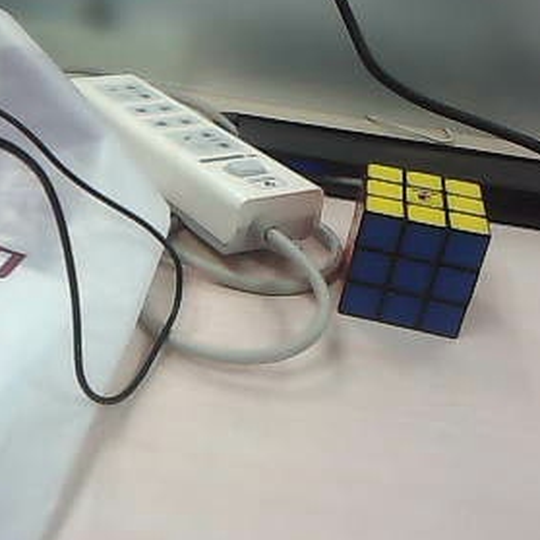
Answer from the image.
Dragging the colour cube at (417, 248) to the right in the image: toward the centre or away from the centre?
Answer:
away from the centre
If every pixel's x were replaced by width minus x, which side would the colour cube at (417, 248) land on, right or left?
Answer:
left
